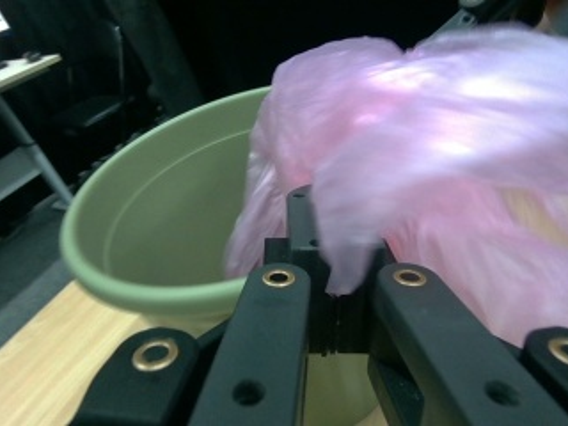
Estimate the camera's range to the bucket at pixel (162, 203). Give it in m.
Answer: It's roughly 0.30m from the lens.
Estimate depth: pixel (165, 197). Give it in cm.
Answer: 31cm, roughly.
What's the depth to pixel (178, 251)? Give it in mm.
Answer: About 313mm.
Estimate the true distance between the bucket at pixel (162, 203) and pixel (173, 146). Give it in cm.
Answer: Roughly 5cm.
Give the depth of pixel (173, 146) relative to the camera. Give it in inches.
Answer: It's about 12in away.
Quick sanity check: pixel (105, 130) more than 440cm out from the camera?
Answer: Nope.
